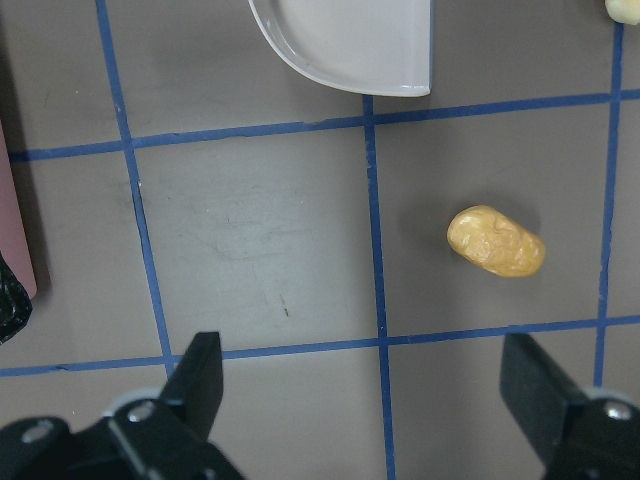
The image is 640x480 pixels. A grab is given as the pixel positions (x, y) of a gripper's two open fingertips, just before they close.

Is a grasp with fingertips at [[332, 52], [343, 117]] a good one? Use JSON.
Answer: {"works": true}

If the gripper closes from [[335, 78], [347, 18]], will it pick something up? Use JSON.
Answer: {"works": false, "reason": "misses"}

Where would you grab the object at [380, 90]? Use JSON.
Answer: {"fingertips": [[340, 102], [350, 68]]}

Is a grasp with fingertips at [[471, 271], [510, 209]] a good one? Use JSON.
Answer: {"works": true}

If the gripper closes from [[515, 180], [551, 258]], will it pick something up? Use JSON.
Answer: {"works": false, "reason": "slips"}

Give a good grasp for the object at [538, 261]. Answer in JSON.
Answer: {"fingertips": [[468, 272], [512, 208]]}

